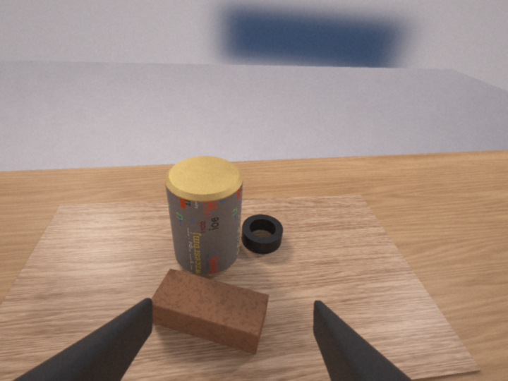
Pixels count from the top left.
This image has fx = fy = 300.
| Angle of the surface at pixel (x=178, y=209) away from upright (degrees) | 0 |
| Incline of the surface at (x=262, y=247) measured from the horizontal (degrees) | 90 |
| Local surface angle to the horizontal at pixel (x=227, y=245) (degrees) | 90 |
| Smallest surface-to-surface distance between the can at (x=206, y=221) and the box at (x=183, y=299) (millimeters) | 20 |
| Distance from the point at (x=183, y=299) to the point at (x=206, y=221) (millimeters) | 71 |
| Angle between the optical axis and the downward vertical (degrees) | 53 |
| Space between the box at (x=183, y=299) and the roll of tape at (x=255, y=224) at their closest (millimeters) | 72 |
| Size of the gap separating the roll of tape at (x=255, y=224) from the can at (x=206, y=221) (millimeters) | 6 |
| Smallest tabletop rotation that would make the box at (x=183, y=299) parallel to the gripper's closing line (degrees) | 14 |
